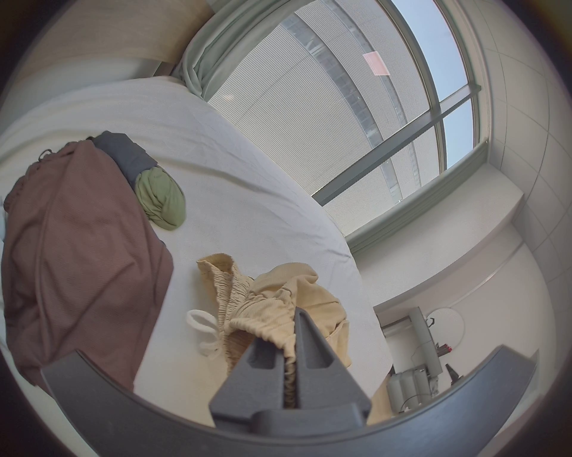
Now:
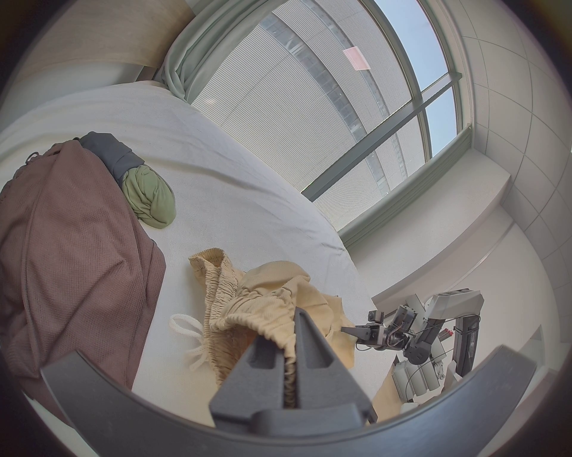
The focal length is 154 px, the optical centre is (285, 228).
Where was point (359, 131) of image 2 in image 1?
[375, 136]
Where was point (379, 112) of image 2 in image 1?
[397, 119]
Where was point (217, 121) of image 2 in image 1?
[233, 119]
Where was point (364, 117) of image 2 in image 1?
[381, 123]
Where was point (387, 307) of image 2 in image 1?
[388, 318]
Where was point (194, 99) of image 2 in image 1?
[210, 97]
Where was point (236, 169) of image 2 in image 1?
[248, 170]
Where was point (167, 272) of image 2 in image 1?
[175, 274]
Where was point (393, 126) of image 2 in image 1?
[410, 135]
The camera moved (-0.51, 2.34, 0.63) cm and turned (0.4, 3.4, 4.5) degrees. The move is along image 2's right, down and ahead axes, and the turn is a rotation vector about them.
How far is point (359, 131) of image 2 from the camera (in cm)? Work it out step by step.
Same point in image 1: (375, 136)
Lens distortion: too large to triangulate
Depth: about 123.8 cm
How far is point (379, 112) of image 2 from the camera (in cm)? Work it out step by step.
Same point in image 1: (397, 119)
Lens distortion: too large to triangulate
Depth: about 111.3 cm
